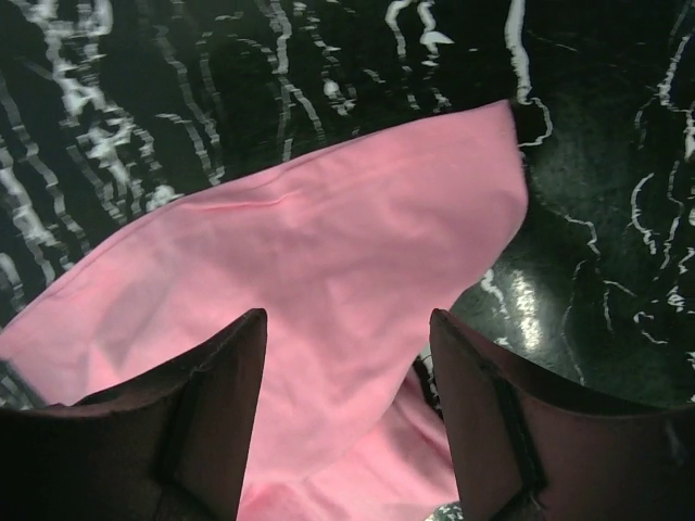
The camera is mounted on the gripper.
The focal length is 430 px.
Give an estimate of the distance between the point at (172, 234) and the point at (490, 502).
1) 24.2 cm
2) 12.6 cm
1
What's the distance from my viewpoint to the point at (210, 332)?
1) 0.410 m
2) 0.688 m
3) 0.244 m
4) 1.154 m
3
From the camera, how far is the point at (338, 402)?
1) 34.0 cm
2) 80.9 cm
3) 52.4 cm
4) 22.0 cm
4
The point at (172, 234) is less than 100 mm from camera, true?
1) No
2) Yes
1
